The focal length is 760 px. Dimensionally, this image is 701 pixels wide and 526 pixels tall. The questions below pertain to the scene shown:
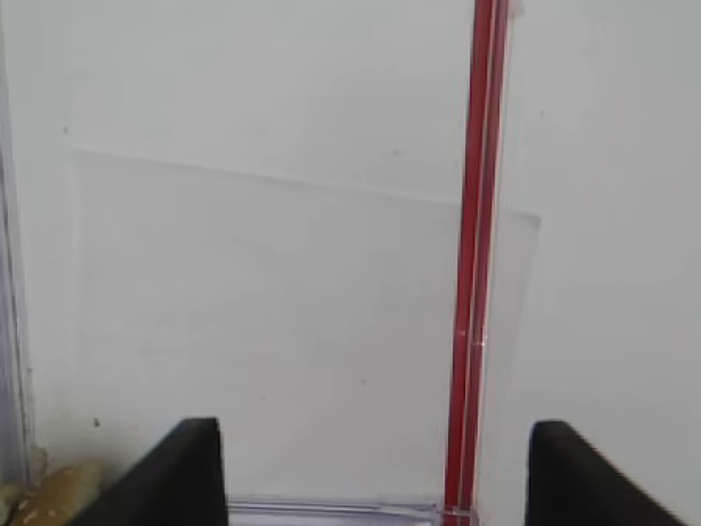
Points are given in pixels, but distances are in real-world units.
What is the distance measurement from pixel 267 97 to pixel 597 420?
0.161 metres

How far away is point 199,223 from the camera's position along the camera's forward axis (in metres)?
0.261

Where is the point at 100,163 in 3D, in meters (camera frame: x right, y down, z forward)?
(-0.083, -0.033, 0.258)

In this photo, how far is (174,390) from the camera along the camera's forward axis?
10.85 inches

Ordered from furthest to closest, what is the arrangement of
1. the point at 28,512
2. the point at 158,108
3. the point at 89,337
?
the point at 89,337 > the point at 158,108 > the point at 28,512

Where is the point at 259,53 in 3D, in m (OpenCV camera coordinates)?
(-0.029, -0.067, 0.246)

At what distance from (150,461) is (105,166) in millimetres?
175

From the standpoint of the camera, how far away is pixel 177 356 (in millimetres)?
273

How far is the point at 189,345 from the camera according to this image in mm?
271

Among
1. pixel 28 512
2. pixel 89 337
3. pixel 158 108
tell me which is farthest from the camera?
pixel 89 337

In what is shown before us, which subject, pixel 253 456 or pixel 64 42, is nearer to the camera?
pixel 64 42

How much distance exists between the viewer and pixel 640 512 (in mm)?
87

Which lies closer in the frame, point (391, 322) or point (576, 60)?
point (576, 60)

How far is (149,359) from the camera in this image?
27.3cm

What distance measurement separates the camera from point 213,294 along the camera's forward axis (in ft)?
0.874

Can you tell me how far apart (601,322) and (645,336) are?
16 millimetres

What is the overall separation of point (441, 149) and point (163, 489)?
17.8cm

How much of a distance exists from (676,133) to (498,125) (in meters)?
0.058

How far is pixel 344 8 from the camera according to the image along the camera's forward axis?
24.2 centimetres

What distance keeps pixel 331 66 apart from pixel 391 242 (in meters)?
0.061

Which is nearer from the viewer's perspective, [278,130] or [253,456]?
[278,130]

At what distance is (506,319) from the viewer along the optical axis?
26.3 centimetres

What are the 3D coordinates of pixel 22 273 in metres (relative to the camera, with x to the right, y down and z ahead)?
(-0.113, 0.004, 0.268)
